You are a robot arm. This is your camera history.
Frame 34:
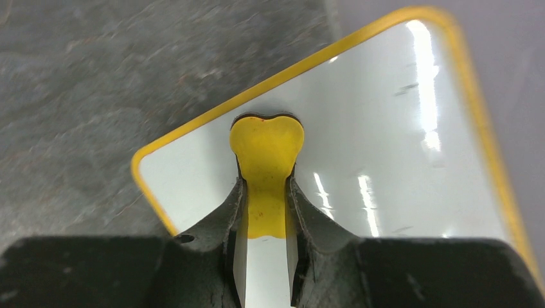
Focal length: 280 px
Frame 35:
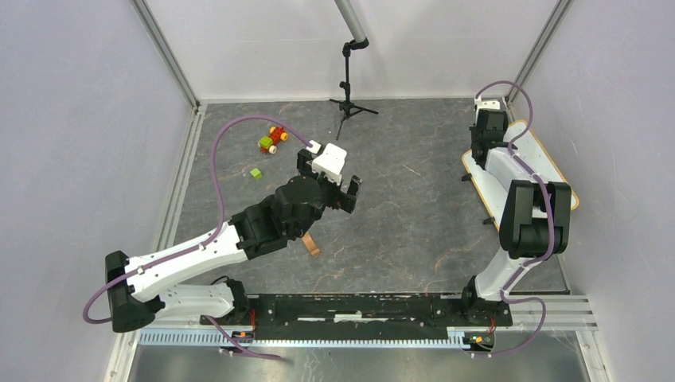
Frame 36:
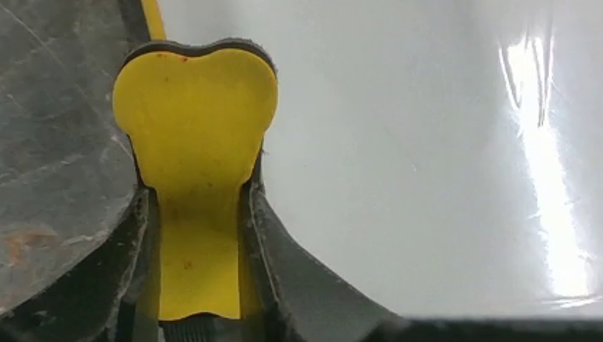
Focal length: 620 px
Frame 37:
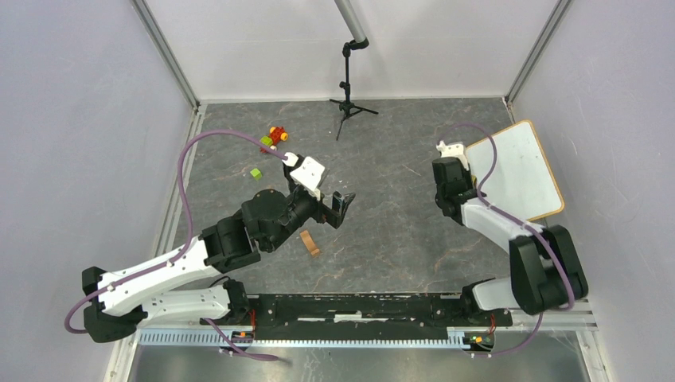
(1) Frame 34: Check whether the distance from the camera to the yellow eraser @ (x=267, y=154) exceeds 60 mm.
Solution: Yes
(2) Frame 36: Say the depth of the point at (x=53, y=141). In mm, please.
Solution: It's roughly 227 mm from the lens.
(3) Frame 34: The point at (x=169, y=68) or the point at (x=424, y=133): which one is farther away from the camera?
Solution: The point at (x=169, y=68), it's more distant.
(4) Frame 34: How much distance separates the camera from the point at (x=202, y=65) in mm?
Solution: The point at (x=202, y=65) sits about 239 mm away.
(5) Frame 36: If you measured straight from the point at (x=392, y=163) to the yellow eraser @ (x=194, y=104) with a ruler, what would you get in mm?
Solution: Looks like 128 mm.
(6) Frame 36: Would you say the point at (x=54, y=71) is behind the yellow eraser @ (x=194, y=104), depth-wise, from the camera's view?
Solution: Yes
